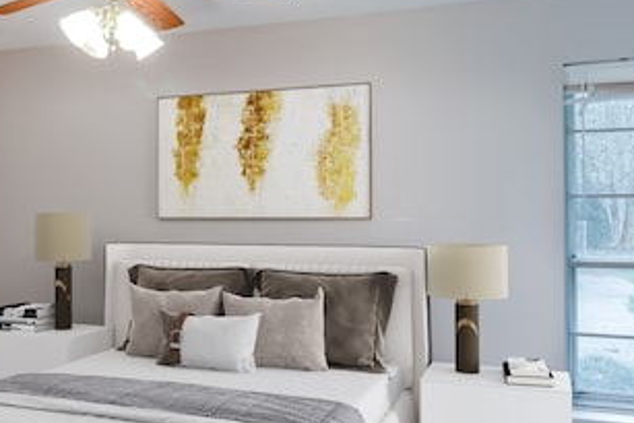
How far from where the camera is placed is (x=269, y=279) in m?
3.93

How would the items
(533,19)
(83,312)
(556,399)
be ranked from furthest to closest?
(83,312) → (533,19) → (556,399)

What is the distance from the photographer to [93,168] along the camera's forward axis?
15.6ft

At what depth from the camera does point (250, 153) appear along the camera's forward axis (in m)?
4.42

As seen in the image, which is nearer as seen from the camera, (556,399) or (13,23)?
(556,399)

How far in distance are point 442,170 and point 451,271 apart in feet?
2.50

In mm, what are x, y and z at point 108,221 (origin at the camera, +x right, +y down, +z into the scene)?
(-1415, 69, 4717)

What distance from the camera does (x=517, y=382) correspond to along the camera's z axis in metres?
3.46

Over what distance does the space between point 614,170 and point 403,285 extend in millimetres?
1258

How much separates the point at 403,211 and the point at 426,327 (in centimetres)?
67

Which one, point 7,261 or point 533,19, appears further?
point 7,261

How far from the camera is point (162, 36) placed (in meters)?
4.57

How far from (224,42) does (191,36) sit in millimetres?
245

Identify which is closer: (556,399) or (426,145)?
(556,399)

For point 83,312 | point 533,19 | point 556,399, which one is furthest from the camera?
point 83,312

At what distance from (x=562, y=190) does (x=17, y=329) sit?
3238 mm

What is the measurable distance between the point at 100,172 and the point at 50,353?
1295 millimetres

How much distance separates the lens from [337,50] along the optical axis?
4295 mm

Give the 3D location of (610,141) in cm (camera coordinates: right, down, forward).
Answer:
(153, -37, 399)

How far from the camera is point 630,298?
3971mm

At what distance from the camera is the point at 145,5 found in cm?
288

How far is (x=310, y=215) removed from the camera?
14.2ft

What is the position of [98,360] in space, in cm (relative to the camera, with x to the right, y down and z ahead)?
(-114, 77, 362)
